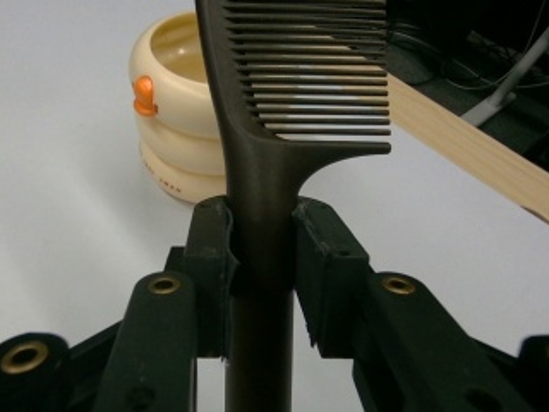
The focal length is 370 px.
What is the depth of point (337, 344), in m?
0.08
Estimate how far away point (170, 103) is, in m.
0.20
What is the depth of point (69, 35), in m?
0.38
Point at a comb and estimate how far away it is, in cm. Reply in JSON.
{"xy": [295, 95], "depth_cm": 9.5}
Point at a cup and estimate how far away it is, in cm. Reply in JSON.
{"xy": [179, 112], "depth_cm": 19.8}
